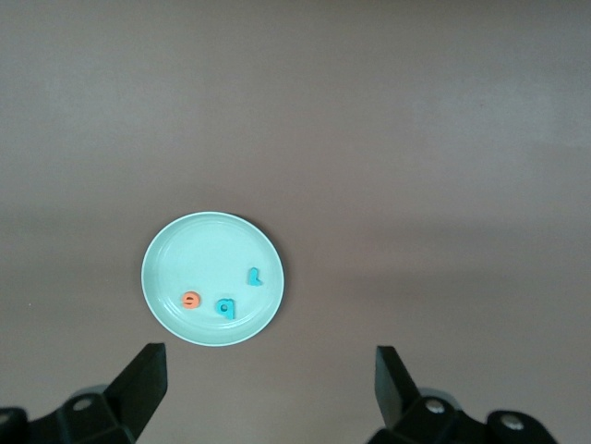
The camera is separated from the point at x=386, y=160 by 49.5 cm.
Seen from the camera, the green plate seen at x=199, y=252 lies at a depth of 51.4 cm.
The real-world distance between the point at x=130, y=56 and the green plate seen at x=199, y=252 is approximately 27.4 cm.
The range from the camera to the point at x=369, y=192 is 50.3 cm.
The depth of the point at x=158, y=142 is 48.5 cm.
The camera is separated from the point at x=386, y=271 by 52.7 cm.
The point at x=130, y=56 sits 46.2 cm from the camera.
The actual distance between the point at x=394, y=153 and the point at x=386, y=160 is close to 1.5 cm.
